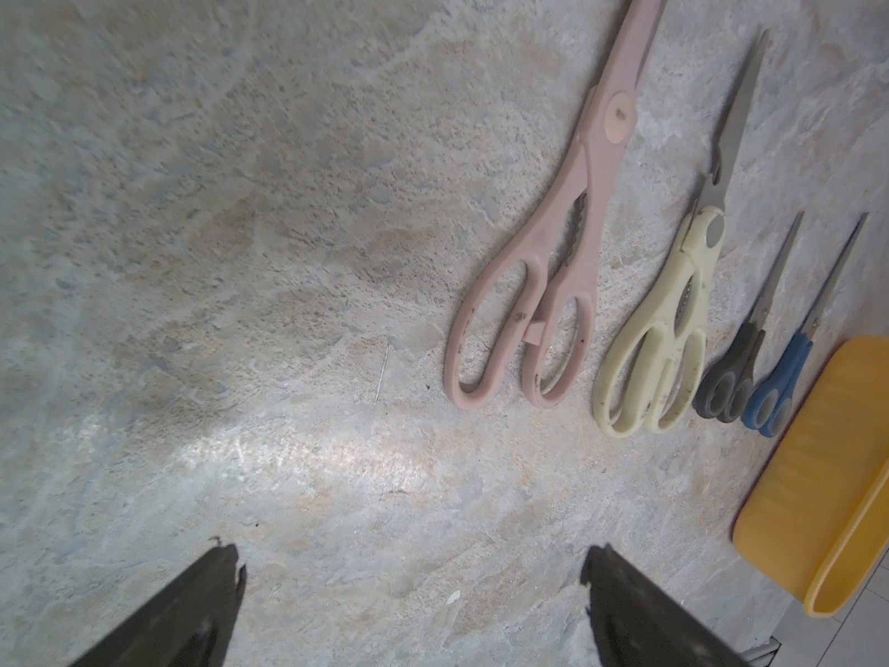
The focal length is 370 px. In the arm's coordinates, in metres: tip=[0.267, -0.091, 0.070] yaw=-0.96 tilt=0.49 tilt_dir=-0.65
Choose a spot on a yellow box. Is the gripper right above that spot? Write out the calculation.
Yellow box: pixel (815, 512)
Spot straight below the gripper: (346, 443)
Offset right in the picture ≈ 0.362 m
Offset up in the picture ≈ -0.134 m
Picture right, in the arm's axes = (cos(yaw), sin(yaw)) = (cos(-0.96), sin(-0.96)) = (0.574, -0.819)
Picture up, in the arm's axes = (-sin(yaw), cos(yaw)) = (0.819, 0.574)
Move = offset right × picture right + offset up × picture up = 0.362 × (0.574, -0.819) + (-0.134) × (0.819, 0.574) = (0.098, -0.373) m
Goal = tip + move = (0.267, -0.091) + (0.098, -0.373) = (0.365, -0.464) m
Distance to move = √(0.098² + (-0.373)²) = 0.386 m
Lined up (within 0.02 m)? 0.386 ≥ 0.02, so no
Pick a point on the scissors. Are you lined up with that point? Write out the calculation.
Scissors: pixel (659, 339)
Spot straight below the gripper: (346, 443)
Offset right in the picture ≈ 0.170 m
Offset up in the picture ≈ 0.019 m
Picture right, in the arm's axes = (cos(yaw), sin(yaw)) = (cos(-0.96), sin(-0.96)) = (0.574, -0.819)
Picture up, in the arm's axes = (-sin(yaw), cos(yaw)) = (0.819, 0.574)
Move = offset right × picture right + offset up × picture up = 0.170 × (0.574, -0.819) + 0.019 × (0.819, 0.574) = (0.113, -0.128) m
Goal = tip + move = (0.267, -0.091) + (0.113, -0.128) = (0.380, -0.219) m
Distance to move = √(0.113² + (-0.128)²) = 0.171 m
Lined up (within 0.02 m)? 0.171 ≥ 0.02, so no
